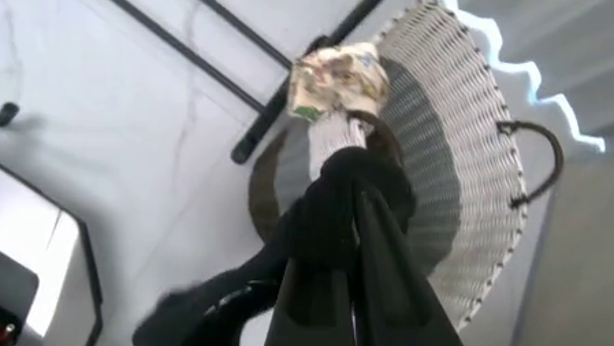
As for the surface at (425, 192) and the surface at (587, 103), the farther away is the surface at (587, 103).
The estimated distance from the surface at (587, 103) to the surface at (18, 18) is 1597 millimetres.
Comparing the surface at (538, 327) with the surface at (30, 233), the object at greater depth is the surface at (538, 327).
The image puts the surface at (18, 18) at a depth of 876 millimetres.
